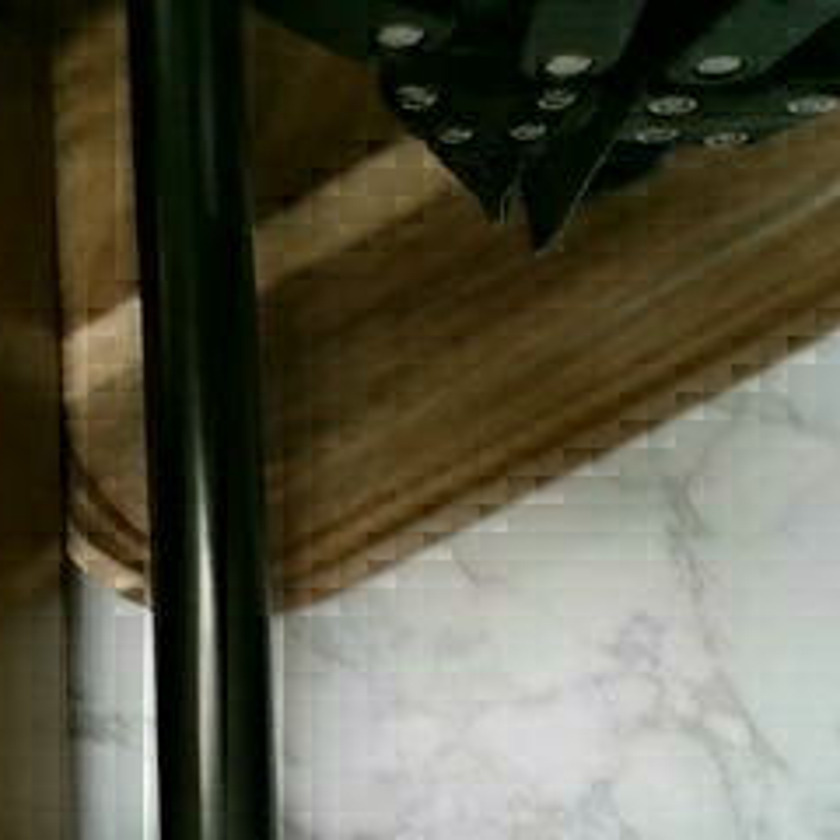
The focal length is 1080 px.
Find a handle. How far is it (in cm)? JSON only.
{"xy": [204, 435], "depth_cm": 19.5}
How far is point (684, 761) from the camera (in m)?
0.256
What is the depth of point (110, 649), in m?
0.276
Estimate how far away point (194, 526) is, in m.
0.193
